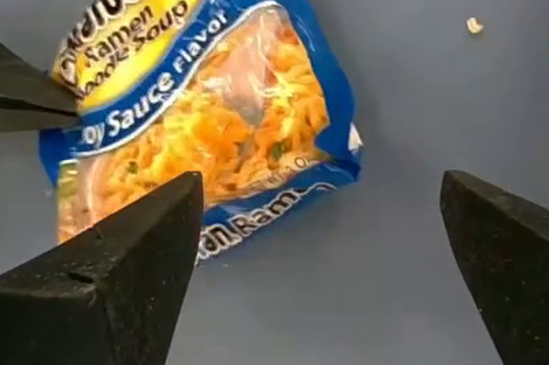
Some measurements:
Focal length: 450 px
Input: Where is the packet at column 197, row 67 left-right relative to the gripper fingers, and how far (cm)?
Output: 4.1 cm left
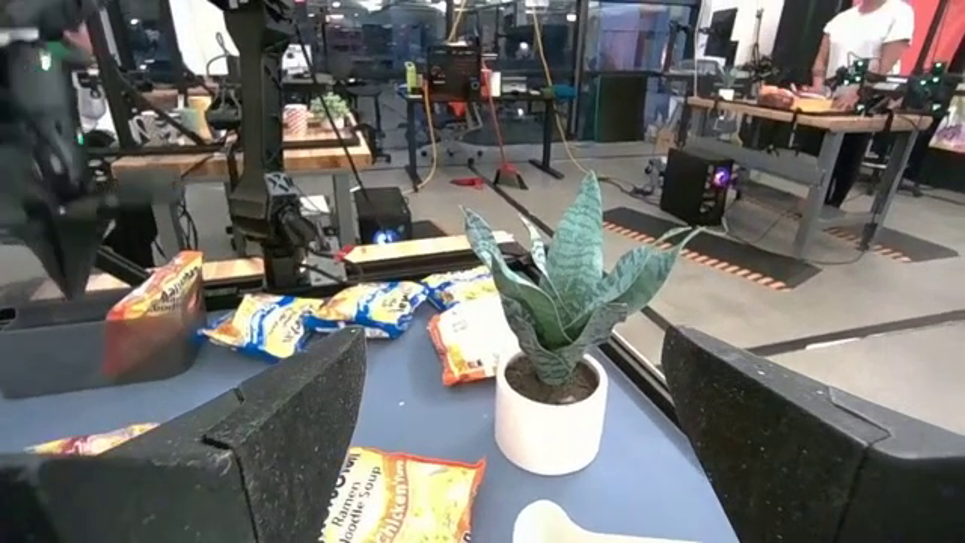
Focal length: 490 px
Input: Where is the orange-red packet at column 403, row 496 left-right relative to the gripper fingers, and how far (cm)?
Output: 6.7 cm left
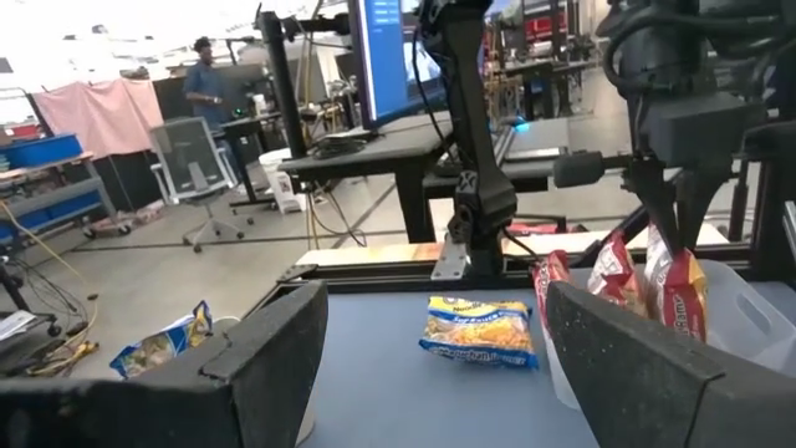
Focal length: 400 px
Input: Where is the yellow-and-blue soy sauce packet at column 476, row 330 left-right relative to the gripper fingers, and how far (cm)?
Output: 7.7 cm right
